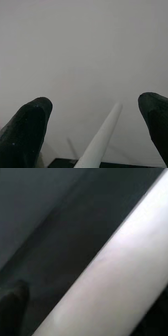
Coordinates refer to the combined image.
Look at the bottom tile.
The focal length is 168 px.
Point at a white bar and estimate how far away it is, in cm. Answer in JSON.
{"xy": [113, 284], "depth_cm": 6.9}
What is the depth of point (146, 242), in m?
0.07
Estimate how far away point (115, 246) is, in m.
0.07
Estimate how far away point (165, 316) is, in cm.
6.9
